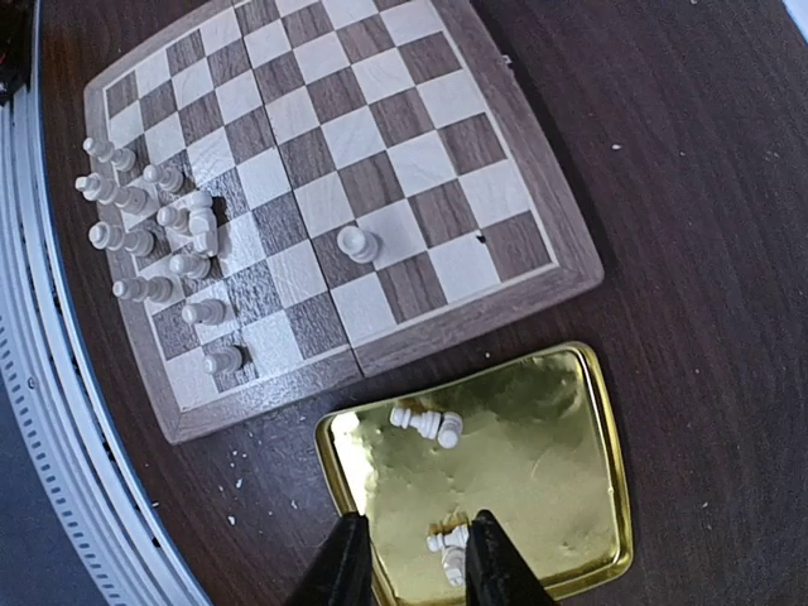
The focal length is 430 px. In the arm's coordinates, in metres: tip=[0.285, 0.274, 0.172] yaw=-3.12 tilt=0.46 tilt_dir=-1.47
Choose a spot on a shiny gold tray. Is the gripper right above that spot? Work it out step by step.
Shiny gold tray: pixel (537, 460)
Spot straight below the gripper: (426, 403)
Gap right in the picture ≈ 0.068 m
Gap up in the picture ≈ -0.039 m
Picture right, in the arm's axes = (cos(yaw), sin(yaw)) = (cos(-3.12), sin(-3.12)) = (-1.000, -0.022)
Picture up, in the arm's axes = (-sin(yaw), cos(yaw)) = (0.022, -1.000)
Move = gap right * picture right + gap up * picture up = 0.068 * (-1.000, -0.022) + (-0.039) * (0.022, -1.000) = (-0.069, 0.038) m
Goal = tip + move = (0.285, 0.274) + (-0.069, 0.038) = (0.216, 0.312) m
Length of the move = sqrt((-0.069)^2 + 0.038^2) = 0.079 m
Lined up (within 0.02 m)? 0.079 >= 0.02, so no
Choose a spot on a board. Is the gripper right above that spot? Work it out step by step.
Board: pixel (321, 116)
Spot straight below the gripper: (426, 403)
Gap right in the picture ≈ -0.057 m
Gap up in the picture ≈ 0.168 m
Picture right, in the arm's axes = (cos(yaw), sin(yaw)) = (cos(-3.12), sin(-3.12)) = (-1.000, -0.022)
Picture up, in the arm's axes = (-sin(yaw), cos(yaw)) = (0.022, -1.000)
Move = gap right * picture right + gap up * picture up = -0.057 * (-1.000, -0.022) + 0.168 * (0.022, -1.000) = (0.061, -0.167) m
Goal = tip + move = (0.285, 0.274) + (0.061, -0.167) = (0.346, 0.107) m
Length of the move = sqrt(0.061^2 + (-0.167)^2) = 0.178 m
Lined up (within 0.02 m)? 0.178 >= 0.02, so no
